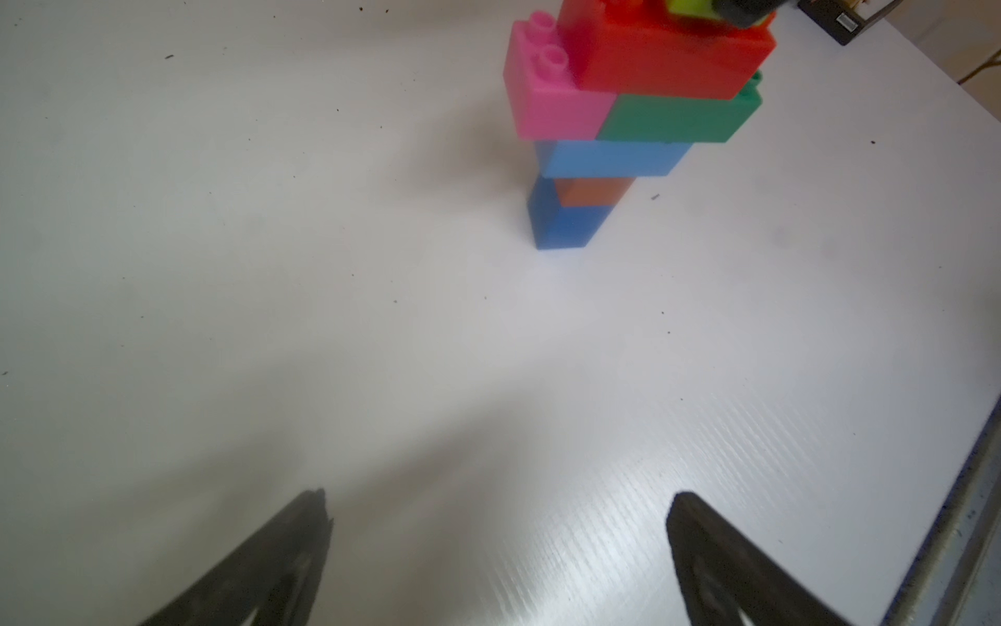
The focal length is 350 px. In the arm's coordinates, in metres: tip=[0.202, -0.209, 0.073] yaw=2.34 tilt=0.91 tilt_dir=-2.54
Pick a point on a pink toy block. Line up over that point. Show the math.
Pink toy block: pixel (558, 111)
Going straight down, the gripper lands at: (470, 498)
Offset right in the picture ≈ 0.014 m
Offset up in the picture ≈ 0.109 m
Picture right, in the arm's axes = (cos(yaw), sin(yaw)) = (cos(2.34), sin(2.34)) = (-0.696, 0.718)
Picture up, in the arm's axes = (-sin(yaw), cos(yaw)) = (-0.718, -0.696)
Move = offset right * picture right + offset up * picture up = 0.014 * (-0.696, 0.718) + 0.109 * (-0.718, -0.696) = (-0.088, -0.066) m
New position = tip + move = (0.202, -0.209) + (-0.088, -0.066) = (0.114, -0.275) m
Length of the move = sqrt((-0.088)^2 + (-0.066)^2) = 0.110 m
Lined up already (within 0.02 m)? 0.110 >= 0.02, so no
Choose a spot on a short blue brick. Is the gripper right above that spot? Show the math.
Short blue brick: pixel (568, 159)
Going straight down, the gripper lands at: (470, 498)
Offset right in the picture ≈ 0.025 m
Offset up in the picture ≈ 0.111 m
Picture right, in the arm's axes = (cos(yaw), sin(yaw)) = (cos(2.34), sin(2.34)) = (-0.696, 0.718)
Picture up, in the arm's axes = (-sin(yaw), cos(yaw)) = (-0.718, -0.696)
Move = offset right * picture right + offset up * picture up = 0.025 * (-0.696, 0.718) + 0.111 * (-0.718, -0.696) = (-0.097, -0.059) m
New position = tip + move = (0.202, -0.209) + (-0.097, -0.059) = (0.105, -0.268) m
Length of the move = sqrt((-0.097)^2 + (-0.059)^2) = 0.114 m
Lined up (within 0.02 m)? 0.114 >= 0.02, so no
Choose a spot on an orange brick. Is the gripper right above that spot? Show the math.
Orange brick: pixel (582, 192)
Going straight down, the gripper lands at: (470, 498)
Offset right in the picture ≈ 0.042 m
Offset up in the picture ≈ 0.119 m
Picture right, in the arm's axes = (cos(yaw), sin(yaw)) = (cos(2.34), sin(2.34)) = (-0.696, 0.718)
Picture up, in the arm's axes = (-sin(yaw), cos(yaw)) = (-0.718, -0.696)
Move = offset right * picture right + offset up * picture up = 0.042 * (-0.696, 0.718) + 0.119 * (-0.718, -0.696) = (-0.115, -0.053) m
New position = tip + move = (0.202, -0.209) + (-0.115, -0.053) = (0.087, -0.262) m
Length of the move = sqrt((-0.115)^2 + (-0.053)^2) = 0.127 m
Lined up (within 0.02 m)? 0.127 >= 0.02, so no
